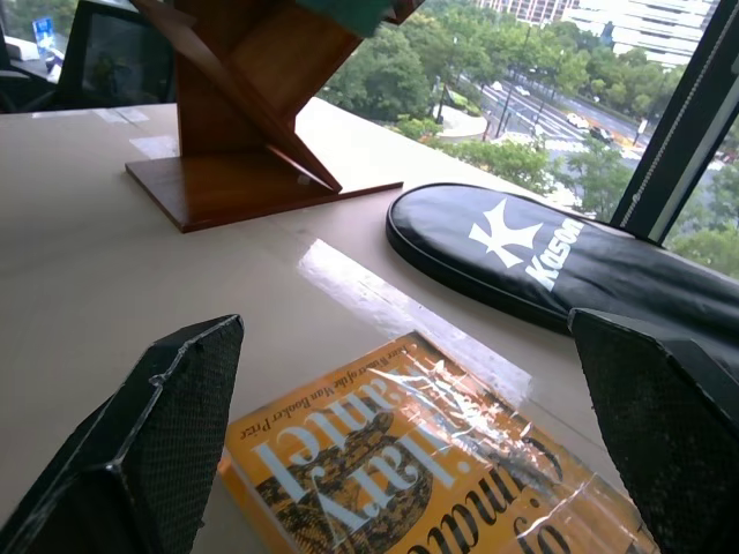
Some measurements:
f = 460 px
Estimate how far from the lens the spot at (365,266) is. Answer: 39.1 centimetres
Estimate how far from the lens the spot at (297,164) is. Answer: 54.3 centimetres
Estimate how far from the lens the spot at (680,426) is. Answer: 6.9 centimetres
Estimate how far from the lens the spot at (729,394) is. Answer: 6.4 centimetres
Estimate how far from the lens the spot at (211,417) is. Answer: 8.5 centimetres
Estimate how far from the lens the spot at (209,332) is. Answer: 8.7 centimetres
